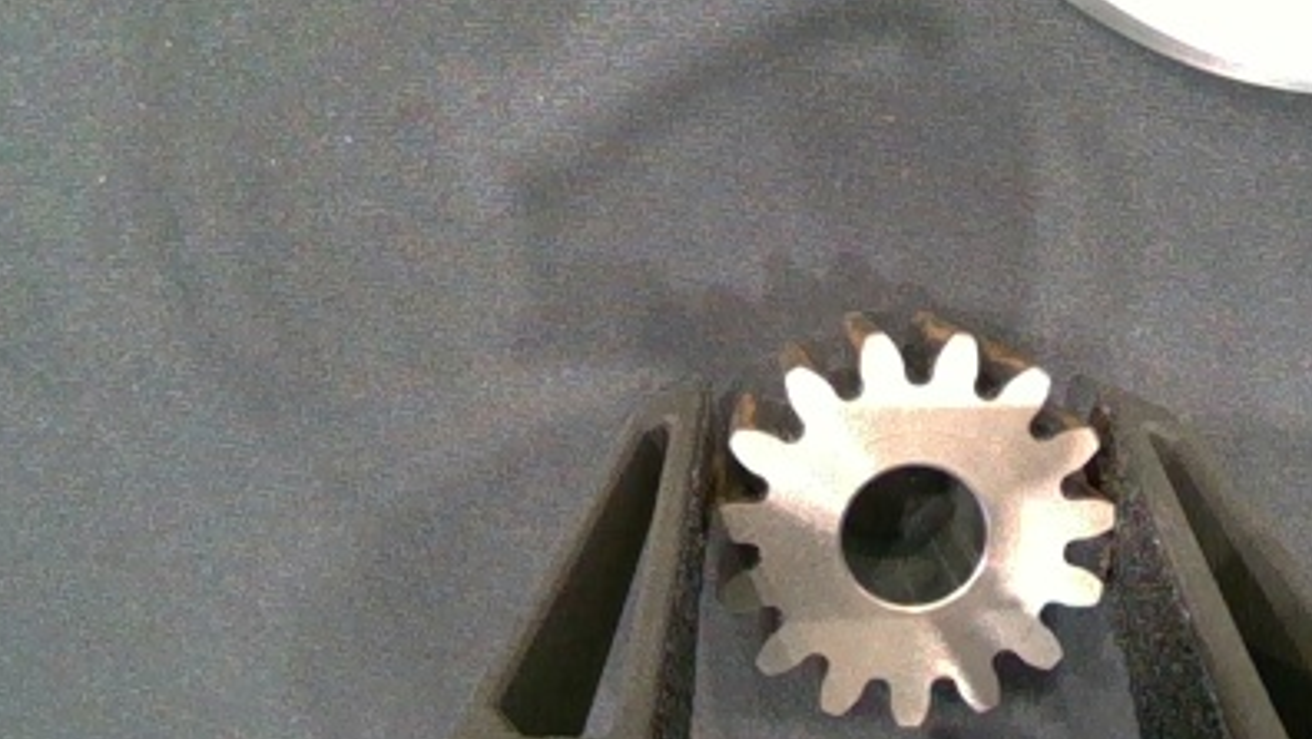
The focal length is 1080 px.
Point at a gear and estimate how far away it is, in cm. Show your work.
Pixel: (916, 521)
Endpoints: (898, 720), (935, 324)
Size in the image = √((935 - 898)² + (720 - 324)²) = 398 px
Physical size ≈ 4.4 cm
Depth = focal length × physical size / size in the image = 1080 × 4.4 / 398 = 11.9 cm
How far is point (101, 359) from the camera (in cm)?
12.3
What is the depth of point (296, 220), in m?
0.121
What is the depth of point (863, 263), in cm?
12.7
